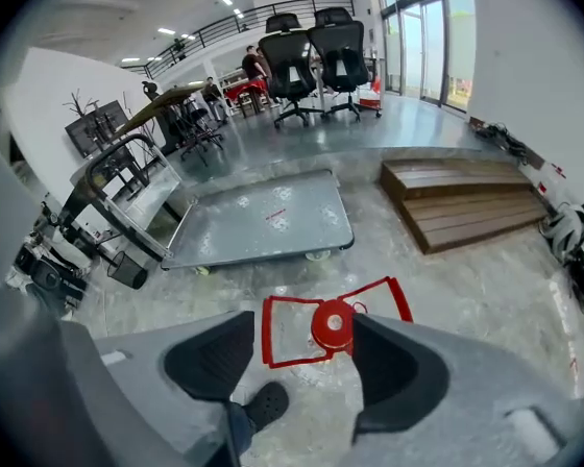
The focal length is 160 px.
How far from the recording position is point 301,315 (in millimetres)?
650

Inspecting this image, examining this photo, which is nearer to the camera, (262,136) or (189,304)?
(189,304)

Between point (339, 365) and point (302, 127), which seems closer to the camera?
point (339, 365)

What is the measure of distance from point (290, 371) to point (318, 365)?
118mm

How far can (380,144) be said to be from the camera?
947mm

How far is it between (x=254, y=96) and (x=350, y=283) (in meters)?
4.39

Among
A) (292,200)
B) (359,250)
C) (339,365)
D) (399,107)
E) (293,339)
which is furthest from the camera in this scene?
(399,107)

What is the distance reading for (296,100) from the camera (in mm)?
1455

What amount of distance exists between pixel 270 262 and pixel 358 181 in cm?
87.0

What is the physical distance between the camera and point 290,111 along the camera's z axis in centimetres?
165.0

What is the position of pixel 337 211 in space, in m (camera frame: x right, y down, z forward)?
(0.225, -0.112, 0.759)

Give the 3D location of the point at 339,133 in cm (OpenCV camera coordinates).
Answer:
(39.9, -86.5, 119.9)

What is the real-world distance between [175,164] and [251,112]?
280.3 centimetres

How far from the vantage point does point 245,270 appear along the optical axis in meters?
0.88

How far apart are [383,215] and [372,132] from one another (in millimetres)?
787

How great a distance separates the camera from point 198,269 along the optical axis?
87.0 cm

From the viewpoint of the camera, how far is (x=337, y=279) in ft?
2.35

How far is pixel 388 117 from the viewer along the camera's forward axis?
1420mm

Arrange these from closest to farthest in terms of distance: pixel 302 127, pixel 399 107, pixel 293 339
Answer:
pixel 293 339 → pixel 302 127 → pixel 399 107

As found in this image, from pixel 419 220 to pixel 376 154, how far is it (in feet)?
1.79

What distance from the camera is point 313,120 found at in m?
1.67

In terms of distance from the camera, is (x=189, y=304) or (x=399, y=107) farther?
(x=399, y=107)

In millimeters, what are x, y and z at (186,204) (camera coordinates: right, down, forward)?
(-935, -256, 1249)
